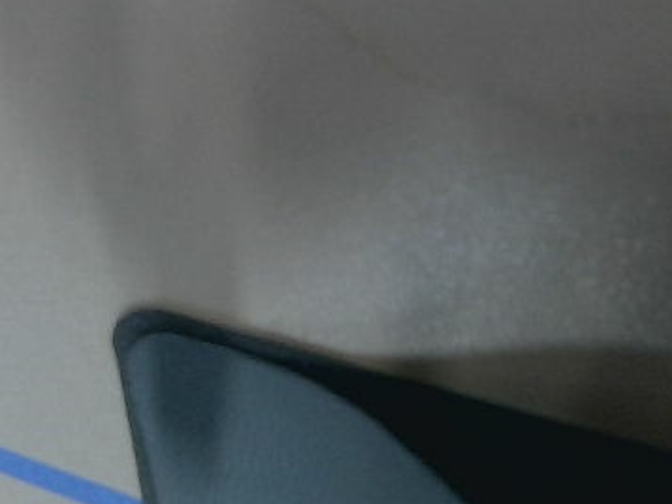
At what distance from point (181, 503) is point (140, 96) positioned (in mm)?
82

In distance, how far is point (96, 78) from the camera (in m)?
0.11

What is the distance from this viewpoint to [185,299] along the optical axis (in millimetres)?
132

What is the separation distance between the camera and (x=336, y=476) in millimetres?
130

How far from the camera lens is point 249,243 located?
0.393ft

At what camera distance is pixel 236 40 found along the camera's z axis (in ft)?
0.33

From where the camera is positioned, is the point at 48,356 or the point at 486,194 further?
the point at 48,356

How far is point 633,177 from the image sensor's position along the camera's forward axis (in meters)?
0.09

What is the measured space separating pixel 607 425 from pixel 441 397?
0.073 ft

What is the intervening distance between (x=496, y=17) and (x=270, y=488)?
87mm

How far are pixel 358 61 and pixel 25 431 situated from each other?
0.12 metres

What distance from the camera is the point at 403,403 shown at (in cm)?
12.2

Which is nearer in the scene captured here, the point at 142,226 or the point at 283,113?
the point at 283,113

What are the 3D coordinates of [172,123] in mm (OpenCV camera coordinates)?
(-21, -17, 111)

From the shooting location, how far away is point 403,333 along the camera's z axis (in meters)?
0.12

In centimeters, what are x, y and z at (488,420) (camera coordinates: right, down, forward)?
(2.1, 2.3, 12.1)

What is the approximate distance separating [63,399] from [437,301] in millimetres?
83

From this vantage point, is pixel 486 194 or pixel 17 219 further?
pixel 17 219

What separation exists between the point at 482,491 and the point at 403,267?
1.19 inches

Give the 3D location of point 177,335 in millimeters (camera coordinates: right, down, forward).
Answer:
(-24, 13, 132)

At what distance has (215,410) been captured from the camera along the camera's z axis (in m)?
0.14

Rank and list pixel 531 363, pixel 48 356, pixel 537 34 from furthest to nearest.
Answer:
1. pixel 48 356
2. pixel 531 363
3. pixel 537 34

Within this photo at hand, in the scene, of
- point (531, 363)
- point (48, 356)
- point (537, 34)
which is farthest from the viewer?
point (48, 356)
